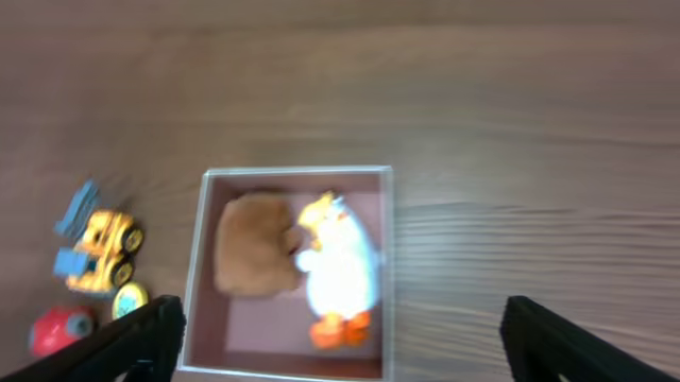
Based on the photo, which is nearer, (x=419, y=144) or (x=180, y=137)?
(x=419, y=144)

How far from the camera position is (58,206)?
1.593ft

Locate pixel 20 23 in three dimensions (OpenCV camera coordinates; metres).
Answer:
(-0.553, -0.290, 0.599)

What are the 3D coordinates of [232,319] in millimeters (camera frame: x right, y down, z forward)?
(-122, 152, 399)

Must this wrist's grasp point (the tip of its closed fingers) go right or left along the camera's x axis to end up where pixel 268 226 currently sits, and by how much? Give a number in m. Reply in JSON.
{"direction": "left", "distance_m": 0.068}

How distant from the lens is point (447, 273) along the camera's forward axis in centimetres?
37.7

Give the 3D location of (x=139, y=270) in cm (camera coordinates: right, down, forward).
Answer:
(-25.3, 10.3, 43.9)

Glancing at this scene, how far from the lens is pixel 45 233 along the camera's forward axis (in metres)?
0.48

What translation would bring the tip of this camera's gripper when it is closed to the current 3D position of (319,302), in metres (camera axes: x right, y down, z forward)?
(-0.017, 0.074, 0.236)

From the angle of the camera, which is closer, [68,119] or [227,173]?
[227,173]

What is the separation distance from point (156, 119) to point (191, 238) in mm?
190

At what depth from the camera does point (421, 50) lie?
45.5 cm

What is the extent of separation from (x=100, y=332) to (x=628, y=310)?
442 millimetres

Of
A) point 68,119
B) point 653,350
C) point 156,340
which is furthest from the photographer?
point 68,119

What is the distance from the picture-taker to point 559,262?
0.36 meters

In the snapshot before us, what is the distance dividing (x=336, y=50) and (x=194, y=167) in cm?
25.1

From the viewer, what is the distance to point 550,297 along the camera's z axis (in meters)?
0.35

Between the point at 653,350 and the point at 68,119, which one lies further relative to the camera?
the point at 68,119

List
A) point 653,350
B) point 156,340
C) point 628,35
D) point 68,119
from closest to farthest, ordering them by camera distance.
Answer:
point 156,340
point 653,350
point 628,35
point 68,119

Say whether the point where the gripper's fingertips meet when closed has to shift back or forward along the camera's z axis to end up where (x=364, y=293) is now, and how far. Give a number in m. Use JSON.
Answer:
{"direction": "forward", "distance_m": 0.228}

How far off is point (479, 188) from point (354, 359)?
9.26 inches

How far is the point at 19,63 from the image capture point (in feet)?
1.89

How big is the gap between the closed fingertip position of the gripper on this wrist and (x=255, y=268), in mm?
261

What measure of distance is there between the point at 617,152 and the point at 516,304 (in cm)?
40.4

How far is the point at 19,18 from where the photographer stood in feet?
1.98

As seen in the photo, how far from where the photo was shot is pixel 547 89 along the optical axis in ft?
1.35

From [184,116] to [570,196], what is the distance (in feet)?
1.64
